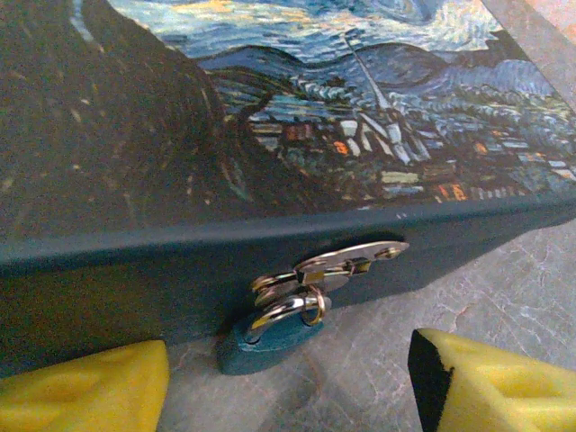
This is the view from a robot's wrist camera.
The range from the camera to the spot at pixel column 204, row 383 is 102mm.
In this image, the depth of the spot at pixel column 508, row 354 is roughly 75mm.
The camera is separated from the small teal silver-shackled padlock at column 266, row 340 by 92mm.
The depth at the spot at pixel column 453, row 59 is 98mm.
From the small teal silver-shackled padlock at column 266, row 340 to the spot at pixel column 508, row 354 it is 55mm.
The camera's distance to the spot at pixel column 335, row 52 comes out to 85mm.
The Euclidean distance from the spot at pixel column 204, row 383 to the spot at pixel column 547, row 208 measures 99mm.
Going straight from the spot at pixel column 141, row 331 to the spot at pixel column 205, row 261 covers 36mm.
